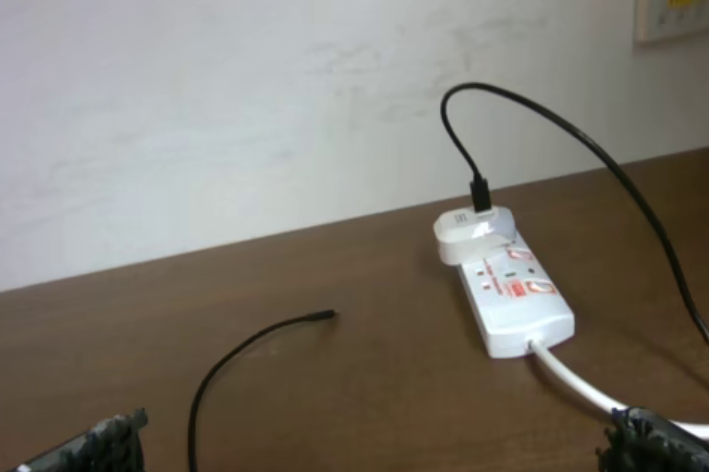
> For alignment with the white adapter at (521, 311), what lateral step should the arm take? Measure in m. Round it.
0.10 m right
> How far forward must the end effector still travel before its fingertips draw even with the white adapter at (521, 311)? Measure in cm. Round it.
Around 23 cm
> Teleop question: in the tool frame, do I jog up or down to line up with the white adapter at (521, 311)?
Down
